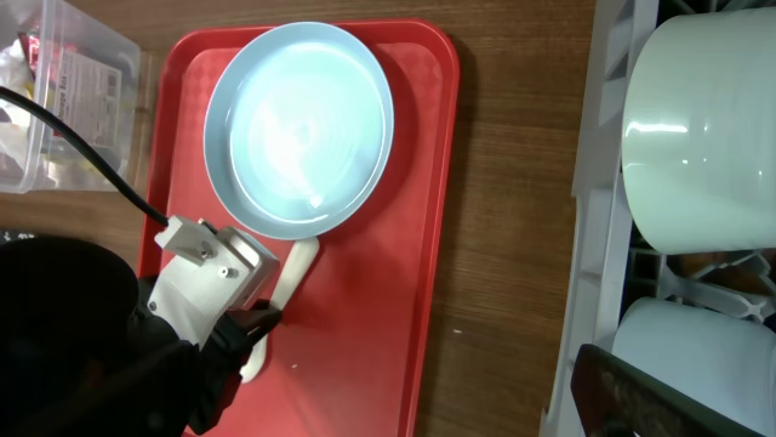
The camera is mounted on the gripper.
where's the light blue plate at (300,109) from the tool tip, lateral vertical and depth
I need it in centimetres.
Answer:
left 7.6, up 1.3, forward 28.4
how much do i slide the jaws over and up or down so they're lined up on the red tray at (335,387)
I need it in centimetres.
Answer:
left 4.2, down 19.7
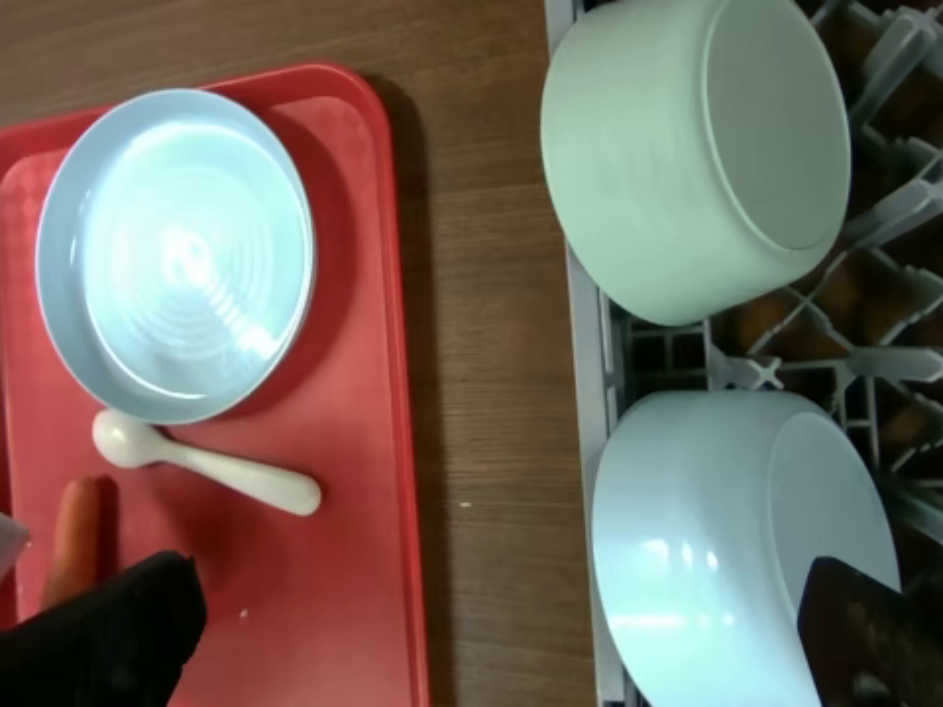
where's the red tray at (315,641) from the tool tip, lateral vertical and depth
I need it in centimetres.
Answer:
left 10.0, down 21.8, forward 17.8
